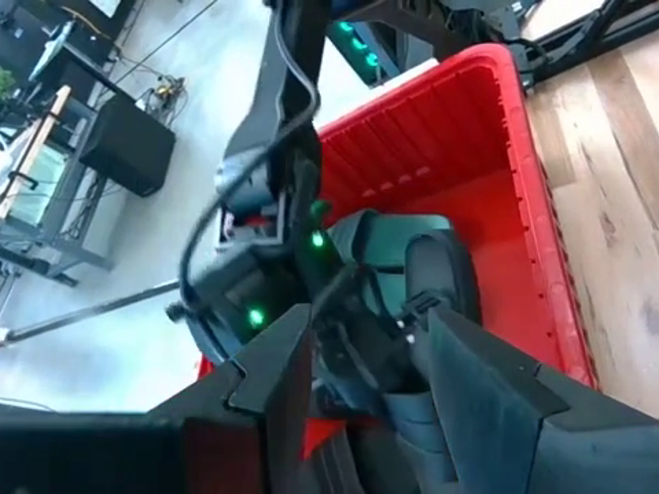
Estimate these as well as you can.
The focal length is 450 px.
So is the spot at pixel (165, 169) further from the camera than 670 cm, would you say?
No.
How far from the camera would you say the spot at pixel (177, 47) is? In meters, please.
Depth: 5.230 m.
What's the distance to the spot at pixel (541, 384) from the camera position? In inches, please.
The camera is 2.5 in from the spot at pixel (541, 384).
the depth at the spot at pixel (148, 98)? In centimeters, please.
It's about 472.4 cm away.
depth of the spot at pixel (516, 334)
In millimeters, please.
Depth: 525 mm.
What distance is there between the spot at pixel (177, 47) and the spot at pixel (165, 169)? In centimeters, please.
About 220.8 cm, straight-line.
